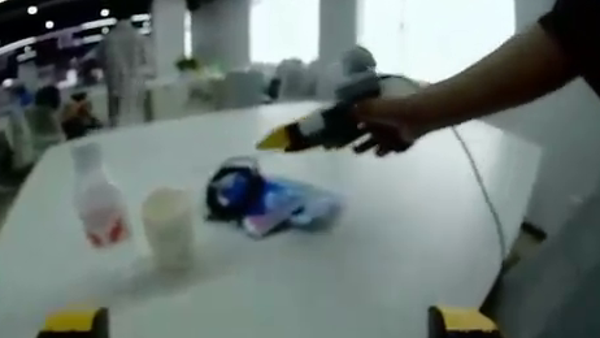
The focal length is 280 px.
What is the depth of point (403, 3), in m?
1.966
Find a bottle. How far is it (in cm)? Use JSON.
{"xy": [99, 199], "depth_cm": 24.7}
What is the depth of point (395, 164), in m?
0.649
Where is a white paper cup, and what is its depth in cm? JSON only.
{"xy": [168, 208], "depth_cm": 30.7}
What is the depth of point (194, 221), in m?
0.427
